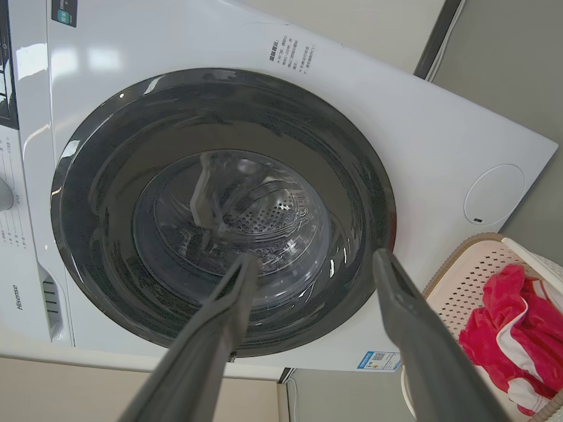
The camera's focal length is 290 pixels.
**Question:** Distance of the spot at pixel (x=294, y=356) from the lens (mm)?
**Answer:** 631 mm from the camera.

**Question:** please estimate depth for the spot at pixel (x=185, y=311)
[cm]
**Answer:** Approximately 53.2 cm.

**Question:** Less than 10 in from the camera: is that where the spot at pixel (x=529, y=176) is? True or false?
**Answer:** false

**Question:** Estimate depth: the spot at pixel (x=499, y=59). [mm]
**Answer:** Its depth is about 667 mm.

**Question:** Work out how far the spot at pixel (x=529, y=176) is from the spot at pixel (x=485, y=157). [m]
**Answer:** The distance is about 0.115 m.

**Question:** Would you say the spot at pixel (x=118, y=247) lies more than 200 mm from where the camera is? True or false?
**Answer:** true

